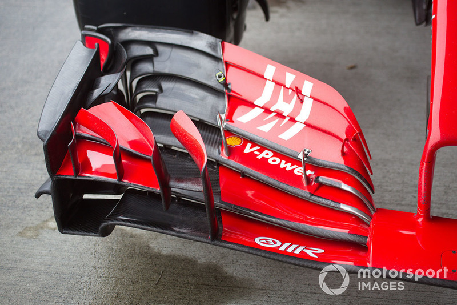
What's the as-the-crow-flies distance from the surface at (257,150) to the white graphic decal @ (281,104)? Answer: 0.13 m.
At what distance from the camera does the white graphic decal @ (281,104) appear? Answer: 1.58 m.
How much distance separates the camera from the surface at (326,129)? Answer: 1.54 m.
camera to the surface at (325,192) distance pls Answer: 1.47 m.
Give me the range from the camera to the surface at (257,150). Answer: 1.55 m.
